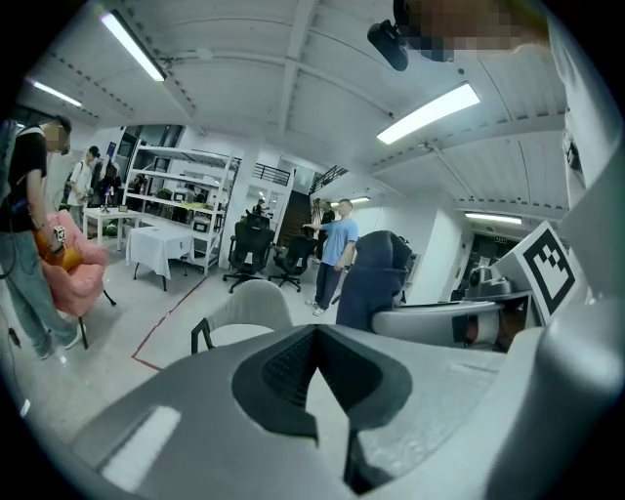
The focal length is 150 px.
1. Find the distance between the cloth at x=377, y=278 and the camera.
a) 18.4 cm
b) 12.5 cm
b) 12.5 cm
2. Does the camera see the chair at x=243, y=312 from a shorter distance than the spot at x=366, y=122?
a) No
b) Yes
b) Yes
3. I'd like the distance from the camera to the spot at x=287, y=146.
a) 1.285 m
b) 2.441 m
b) 2.441 m
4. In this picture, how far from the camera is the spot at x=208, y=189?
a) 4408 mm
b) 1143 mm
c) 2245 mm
c) 2245 mm
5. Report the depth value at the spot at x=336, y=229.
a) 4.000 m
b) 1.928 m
b) 1.928 m
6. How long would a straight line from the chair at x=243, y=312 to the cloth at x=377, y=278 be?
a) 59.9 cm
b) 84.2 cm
b) 84.2 cm
